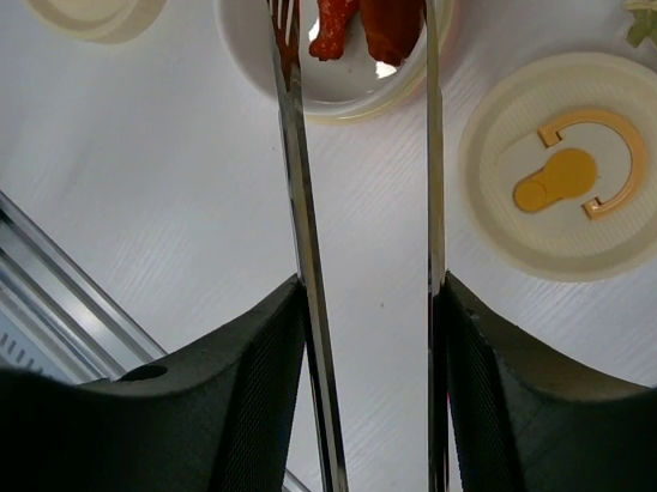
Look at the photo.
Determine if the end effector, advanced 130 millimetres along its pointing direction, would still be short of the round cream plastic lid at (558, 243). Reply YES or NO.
NO.
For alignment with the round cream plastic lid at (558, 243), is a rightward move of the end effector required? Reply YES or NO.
YES.
